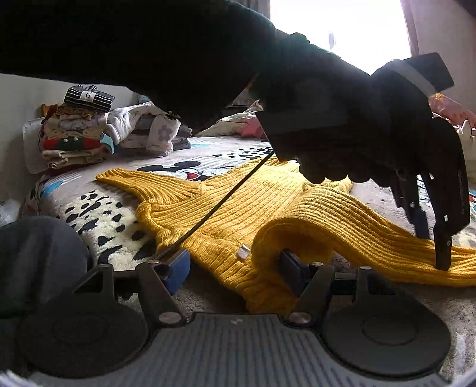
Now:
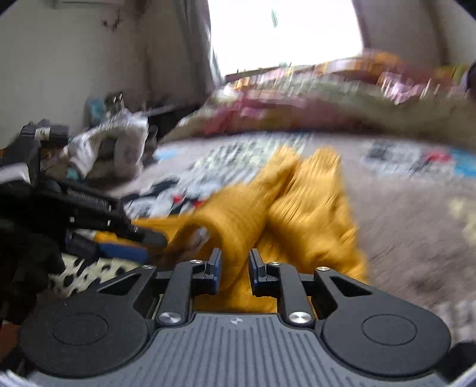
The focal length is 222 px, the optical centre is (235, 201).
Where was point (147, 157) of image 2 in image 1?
[180, 141]
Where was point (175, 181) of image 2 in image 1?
[198, 163]
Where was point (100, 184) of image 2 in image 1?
[129, 153]
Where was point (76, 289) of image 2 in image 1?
[73, 224]
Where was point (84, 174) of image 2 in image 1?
[118, 140]
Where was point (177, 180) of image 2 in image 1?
[198, 163]
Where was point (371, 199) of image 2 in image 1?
[375, 211]
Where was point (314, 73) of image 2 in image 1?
hidden
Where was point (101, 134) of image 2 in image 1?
[143, 108]
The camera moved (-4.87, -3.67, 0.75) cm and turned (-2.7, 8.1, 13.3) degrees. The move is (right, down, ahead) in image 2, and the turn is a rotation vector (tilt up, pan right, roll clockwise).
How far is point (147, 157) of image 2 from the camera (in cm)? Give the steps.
Same point in image 1: (180, 141)
Lens distortion: too large to triangulate
Depth: about 69.0 cm
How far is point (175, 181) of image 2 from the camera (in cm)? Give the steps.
Same point in image 1: (198, 163)
Lens distortion: small
Without the rotation = (198, 163) rotated by (2.7, -8.1, -13.3) degrees = (155, 164)
Parallax in x = 155 - 175 = -20 px
Pixels from centre = 155 - 235 = -80 px
Depth = (focal length * move right - pixels from centre * move ahead) / parallax = (222 * (-4.87) - (-80) * 0.75) / (-20) = (-1081.14 - (-60)) / (-20) = -1021.14 / (-20) = 51.1 cm
